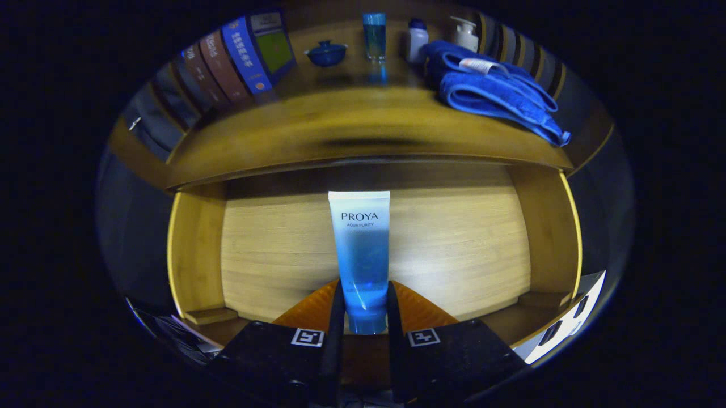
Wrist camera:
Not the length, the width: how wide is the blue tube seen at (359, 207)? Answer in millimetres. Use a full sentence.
The blue tube seen at (359, 207) has a width of 31 millimetres.

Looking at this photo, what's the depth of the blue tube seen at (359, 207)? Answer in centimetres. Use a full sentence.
In camera coordinates, the blue tube seen at (359, 207) has a depth of 10.1 centimetres.

